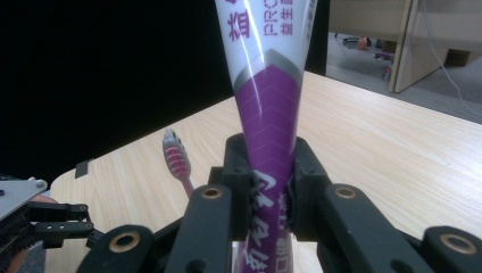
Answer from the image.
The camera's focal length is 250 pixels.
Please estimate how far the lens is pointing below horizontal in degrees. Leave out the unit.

36

